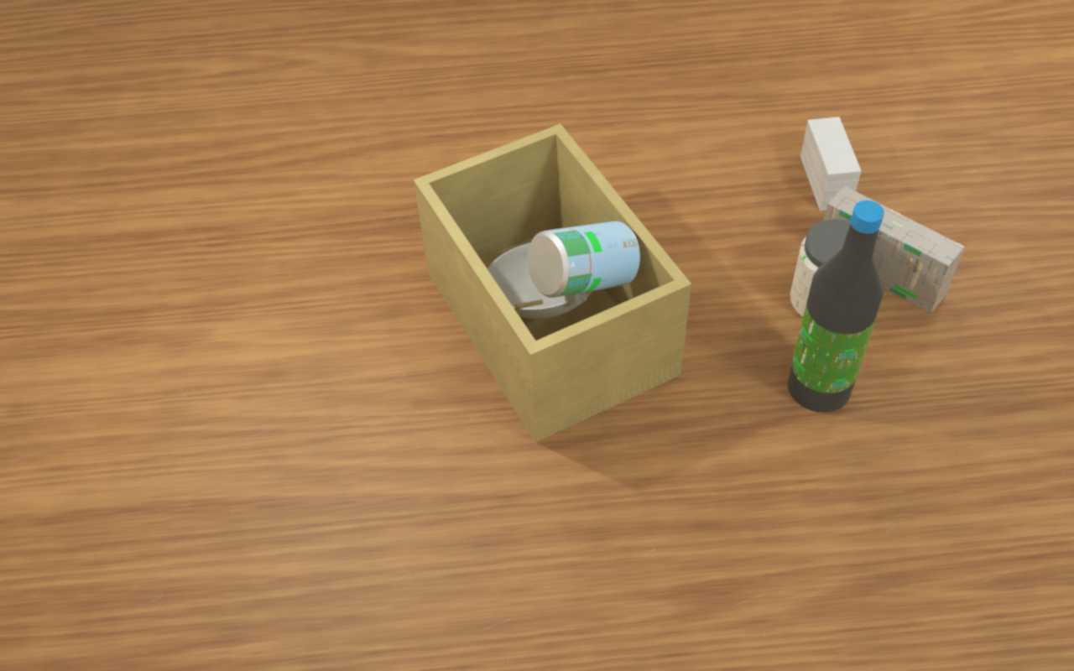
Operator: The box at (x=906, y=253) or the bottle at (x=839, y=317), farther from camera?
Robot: box
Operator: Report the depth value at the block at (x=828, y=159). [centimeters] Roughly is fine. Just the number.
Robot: 153
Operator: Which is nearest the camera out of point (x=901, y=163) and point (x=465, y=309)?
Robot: point (x=465, y=309)
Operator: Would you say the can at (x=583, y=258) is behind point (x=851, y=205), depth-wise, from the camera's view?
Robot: no
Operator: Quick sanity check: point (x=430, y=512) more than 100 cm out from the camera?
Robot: yes
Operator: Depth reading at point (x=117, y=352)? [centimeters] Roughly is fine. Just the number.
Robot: 145
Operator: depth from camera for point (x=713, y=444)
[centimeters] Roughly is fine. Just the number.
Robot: 134
